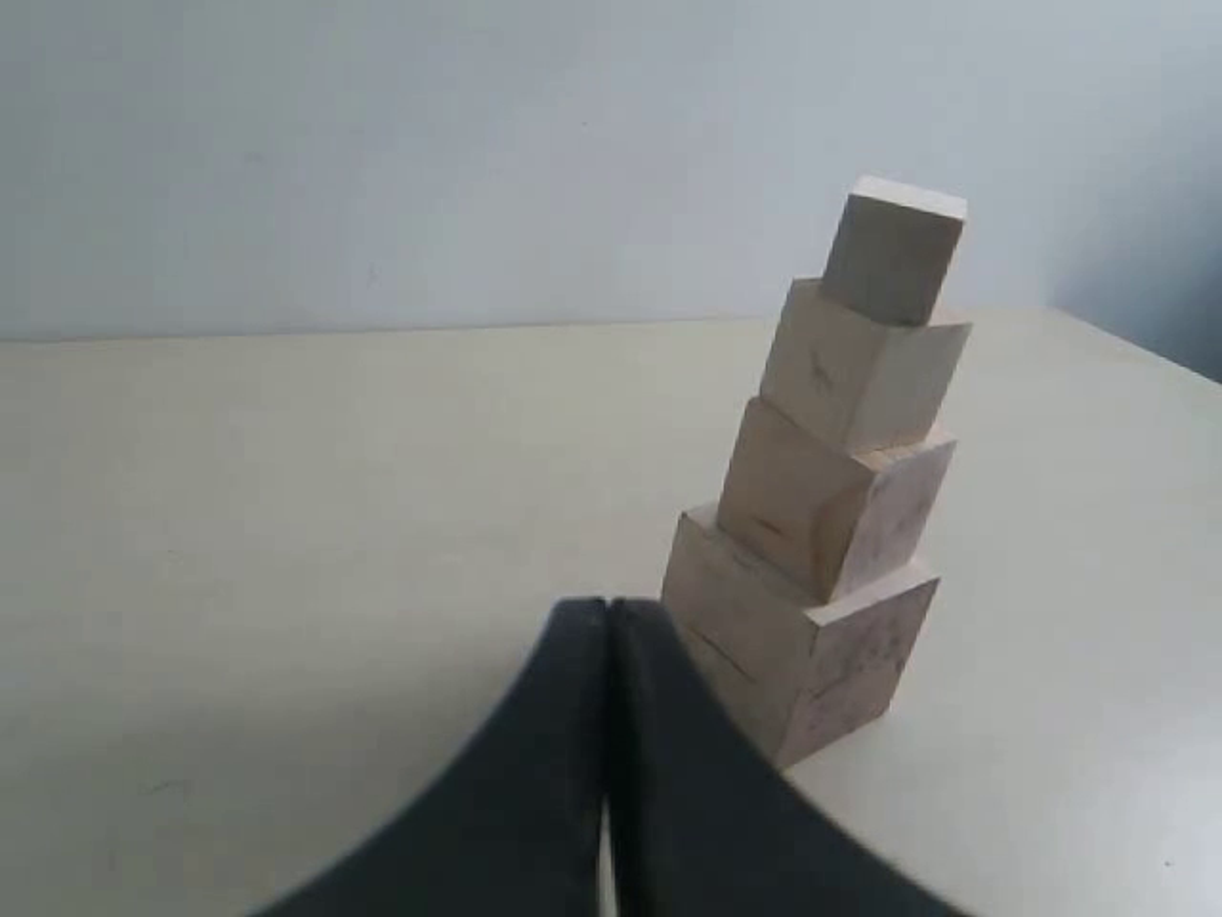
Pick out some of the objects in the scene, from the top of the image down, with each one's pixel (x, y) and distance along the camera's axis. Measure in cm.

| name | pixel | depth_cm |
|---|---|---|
| wooden block | [894, 245] | 32.0 |
| wooden block | [856, 383] | 33.4 |
| wooden block | [835, 522] | 35.4 |
| wooden block | [797, 673] | 35.8 |

